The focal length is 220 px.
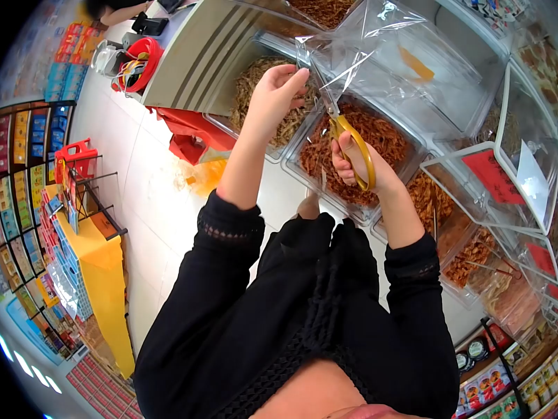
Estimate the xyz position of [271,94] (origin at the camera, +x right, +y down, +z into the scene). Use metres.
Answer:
(-0.012, -0.140, 0.238)

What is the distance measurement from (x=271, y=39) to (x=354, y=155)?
1.687ft

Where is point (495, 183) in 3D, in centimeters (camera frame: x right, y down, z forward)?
(41.8, -5.0, 25.7)

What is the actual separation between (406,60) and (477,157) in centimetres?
23.3

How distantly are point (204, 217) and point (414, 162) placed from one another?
1.726ft

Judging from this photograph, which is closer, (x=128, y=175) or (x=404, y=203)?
(x=404, y=203)

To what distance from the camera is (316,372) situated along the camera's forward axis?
0.173 m

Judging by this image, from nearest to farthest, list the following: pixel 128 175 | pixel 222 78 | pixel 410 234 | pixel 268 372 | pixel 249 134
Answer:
pixel 268 372 → pixel 249 134 → pixel 410 234 → pixel 222 78 → pixel 128 175

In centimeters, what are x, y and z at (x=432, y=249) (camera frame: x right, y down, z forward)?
(24.5, 6.6, 28.0)

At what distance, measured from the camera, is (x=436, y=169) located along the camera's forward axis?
2.026 feet

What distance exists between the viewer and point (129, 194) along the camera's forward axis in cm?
165.2

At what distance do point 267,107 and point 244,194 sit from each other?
0.388 ft

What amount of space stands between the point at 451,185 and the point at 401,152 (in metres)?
0.306

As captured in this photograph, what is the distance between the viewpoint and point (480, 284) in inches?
24.23

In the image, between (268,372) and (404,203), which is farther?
(404,203)

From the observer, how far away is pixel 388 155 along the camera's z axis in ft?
1.730

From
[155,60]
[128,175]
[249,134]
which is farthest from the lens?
[128,175]

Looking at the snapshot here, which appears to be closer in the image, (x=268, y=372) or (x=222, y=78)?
(x=268, y=372)

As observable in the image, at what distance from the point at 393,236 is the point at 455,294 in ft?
1.769

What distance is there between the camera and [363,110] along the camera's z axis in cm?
56.3

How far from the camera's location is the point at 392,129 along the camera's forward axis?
0.514m

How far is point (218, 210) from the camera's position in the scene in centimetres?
28.3

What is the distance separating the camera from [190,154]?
1.033 metres
